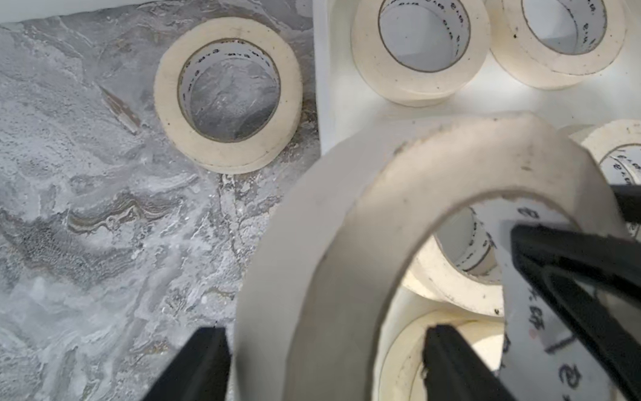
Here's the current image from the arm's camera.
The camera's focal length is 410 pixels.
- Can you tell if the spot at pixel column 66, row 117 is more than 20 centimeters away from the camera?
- yes
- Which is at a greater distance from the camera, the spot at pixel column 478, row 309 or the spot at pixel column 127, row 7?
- the spot at pixel column 127, row 7
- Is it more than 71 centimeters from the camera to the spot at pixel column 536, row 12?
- no
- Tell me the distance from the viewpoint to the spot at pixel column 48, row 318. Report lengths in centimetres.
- approx. 32.3 centimeters
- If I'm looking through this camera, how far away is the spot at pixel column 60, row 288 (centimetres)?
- approx. 32.5 centimeters
